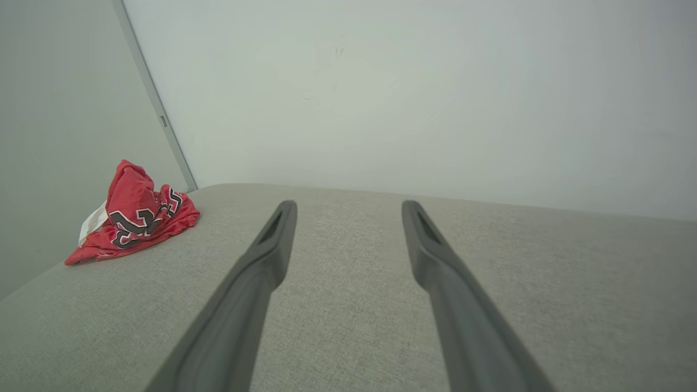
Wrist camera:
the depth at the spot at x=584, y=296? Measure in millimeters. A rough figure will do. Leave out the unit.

222

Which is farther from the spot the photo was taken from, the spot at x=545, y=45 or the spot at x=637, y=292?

spot at x=545, y=45

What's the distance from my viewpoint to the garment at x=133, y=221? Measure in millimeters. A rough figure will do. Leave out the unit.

384

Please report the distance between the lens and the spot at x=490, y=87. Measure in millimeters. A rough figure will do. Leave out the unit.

463

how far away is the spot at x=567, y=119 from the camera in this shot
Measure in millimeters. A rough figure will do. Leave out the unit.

433

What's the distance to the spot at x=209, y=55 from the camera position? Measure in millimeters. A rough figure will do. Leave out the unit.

713

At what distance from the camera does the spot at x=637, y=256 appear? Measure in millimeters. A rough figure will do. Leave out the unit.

257

